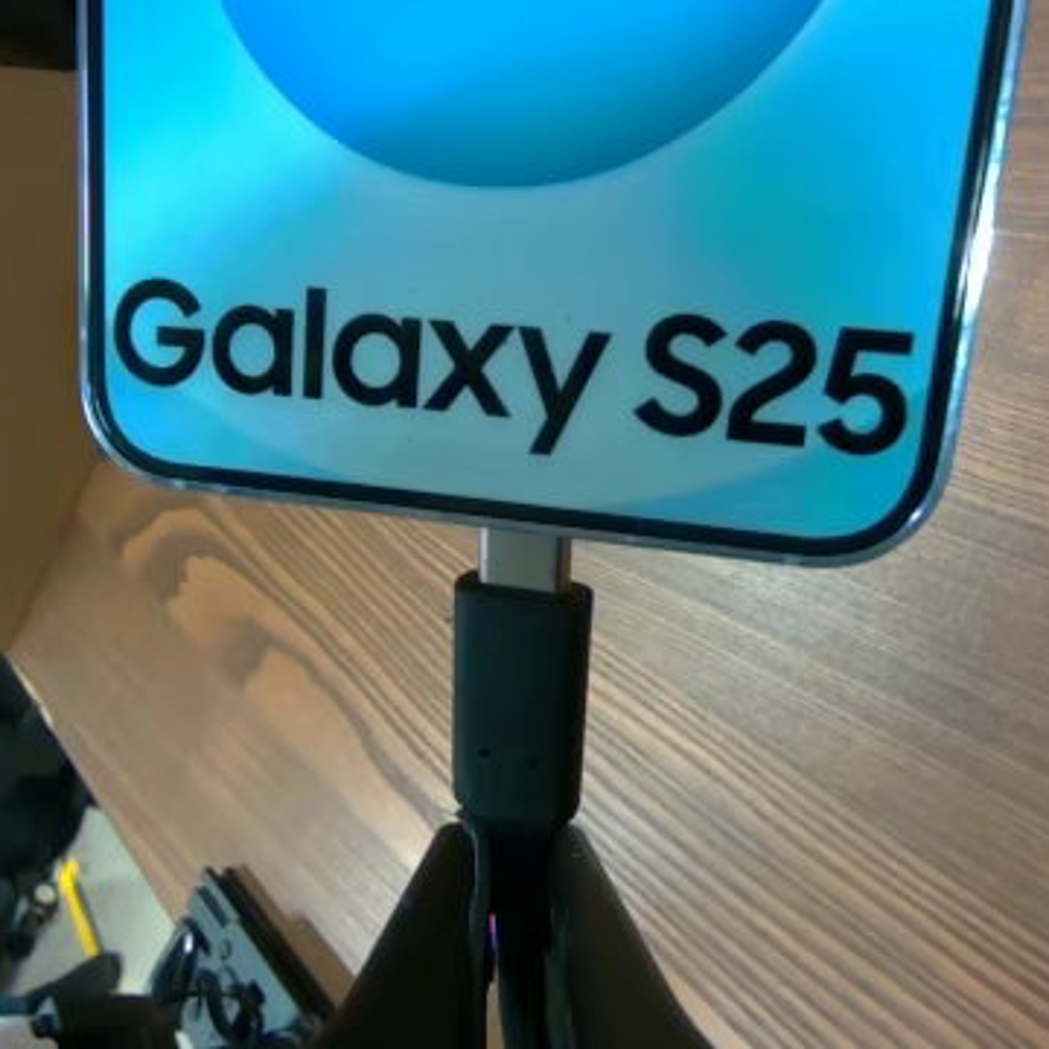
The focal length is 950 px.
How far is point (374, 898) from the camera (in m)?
0.49
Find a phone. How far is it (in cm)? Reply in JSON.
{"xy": [525, 263], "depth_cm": 6.8}
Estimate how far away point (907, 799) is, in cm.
33.8
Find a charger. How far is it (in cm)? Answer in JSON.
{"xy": [523, 700], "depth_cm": 8.8}
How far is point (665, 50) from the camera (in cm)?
6.4
